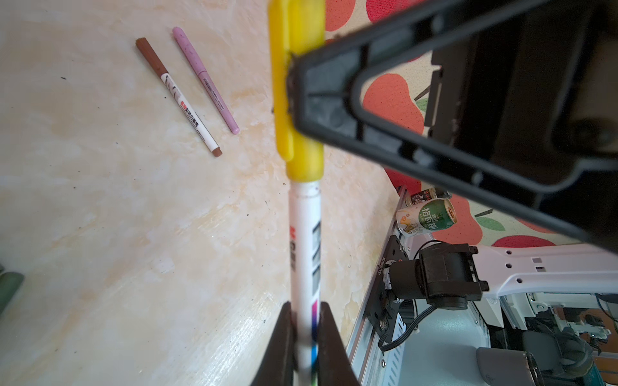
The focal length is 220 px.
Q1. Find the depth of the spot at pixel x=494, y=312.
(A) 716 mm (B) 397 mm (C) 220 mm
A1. A

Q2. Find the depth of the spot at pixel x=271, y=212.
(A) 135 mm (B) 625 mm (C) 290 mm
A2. C

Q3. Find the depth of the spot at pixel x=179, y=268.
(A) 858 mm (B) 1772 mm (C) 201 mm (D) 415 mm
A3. C

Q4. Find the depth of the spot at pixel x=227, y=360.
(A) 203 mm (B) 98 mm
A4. A

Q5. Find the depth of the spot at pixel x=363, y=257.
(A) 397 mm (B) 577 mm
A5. A

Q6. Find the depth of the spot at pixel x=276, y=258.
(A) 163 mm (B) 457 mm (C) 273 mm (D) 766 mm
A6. C

